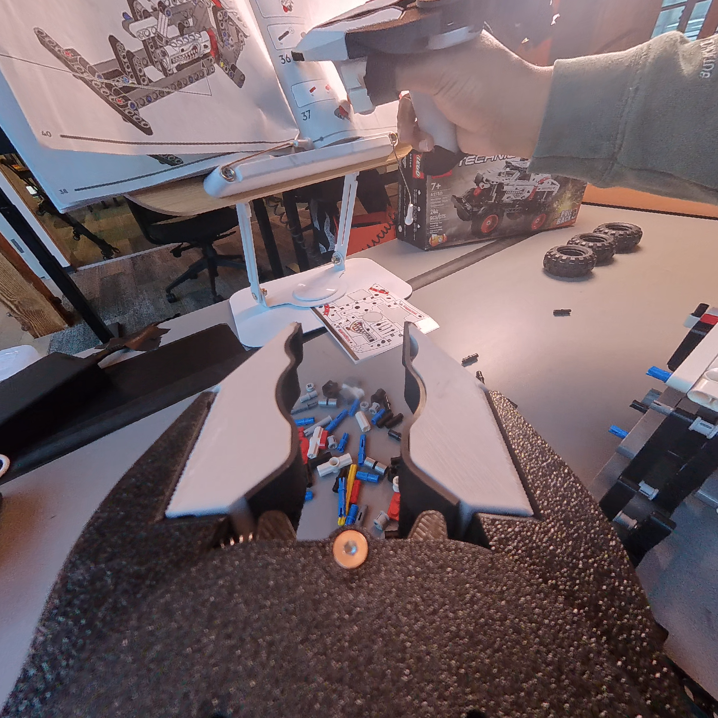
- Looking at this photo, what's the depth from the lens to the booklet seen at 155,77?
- approximately 8 inches
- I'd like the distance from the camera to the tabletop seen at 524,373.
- approximately 10 inches
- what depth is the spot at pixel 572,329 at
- approximately 12 inches
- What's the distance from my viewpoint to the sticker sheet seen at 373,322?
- approximately 14 inches
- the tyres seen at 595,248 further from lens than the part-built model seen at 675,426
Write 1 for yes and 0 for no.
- 1
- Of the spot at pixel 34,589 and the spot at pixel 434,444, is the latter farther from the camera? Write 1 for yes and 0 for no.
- 0
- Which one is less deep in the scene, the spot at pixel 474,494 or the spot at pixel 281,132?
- the spot at pixel 474,494
